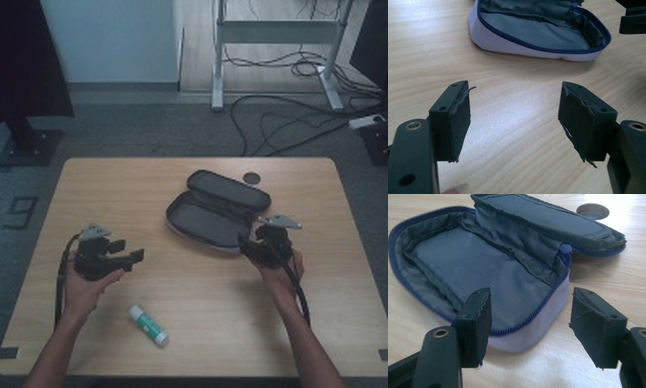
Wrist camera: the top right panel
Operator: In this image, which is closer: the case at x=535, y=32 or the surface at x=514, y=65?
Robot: surface at x=514, y=65
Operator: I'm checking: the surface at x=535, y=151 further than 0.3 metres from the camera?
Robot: no
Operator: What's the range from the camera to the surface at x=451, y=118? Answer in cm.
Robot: 7.3
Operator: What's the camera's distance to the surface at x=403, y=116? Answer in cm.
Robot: 16.3
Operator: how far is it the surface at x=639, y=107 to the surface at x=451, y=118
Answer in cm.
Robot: 30.3
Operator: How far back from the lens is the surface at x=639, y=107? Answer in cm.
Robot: 28.3
